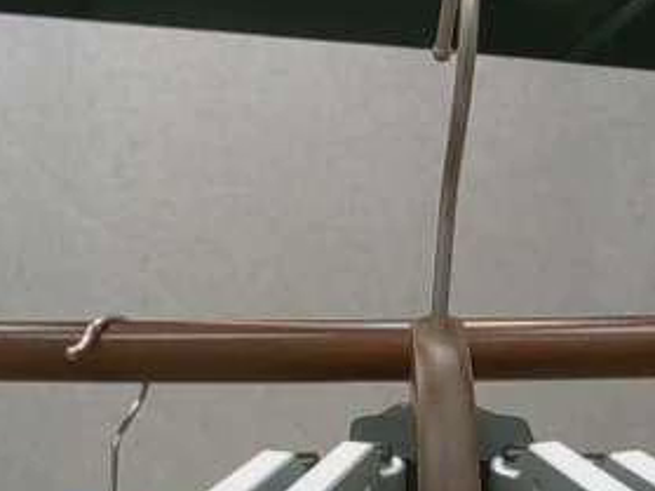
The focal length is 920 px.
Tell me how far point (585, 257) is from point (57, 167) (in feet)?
3.884

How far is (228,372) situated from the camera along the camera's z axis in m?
0.351

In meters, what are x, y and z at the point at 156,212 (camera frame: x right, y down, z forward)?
(-0.352, -0.069, 1.931)

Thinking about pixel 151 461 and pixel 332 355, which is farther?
pixel 151 461

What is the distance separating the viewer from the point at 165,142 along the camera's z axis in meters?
1.950

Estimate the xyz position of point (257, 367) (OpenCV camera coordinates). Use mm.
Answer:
(-26, 46, 350)

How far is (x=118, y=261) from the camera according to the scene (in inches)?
75.06

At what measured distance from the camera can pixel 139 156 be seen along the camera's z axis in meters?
1.935

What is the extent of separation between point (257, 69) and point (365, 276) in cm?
50.8

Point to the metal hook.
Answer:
(454, 111)

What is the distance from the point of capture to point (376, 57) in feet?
6.700

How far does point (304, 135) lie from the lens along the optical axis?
79.33 inches

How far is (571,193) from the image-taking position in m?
2.139

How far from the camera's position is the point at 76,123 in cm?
191.6

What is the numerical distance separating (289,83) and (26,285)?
690 mm

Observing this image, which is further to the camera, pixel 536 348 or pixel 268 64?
pixel 268 64

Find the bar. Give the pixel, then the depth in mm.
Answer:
(590,344), 350 mm

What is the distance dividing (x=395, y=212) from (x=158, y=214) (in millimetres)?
510
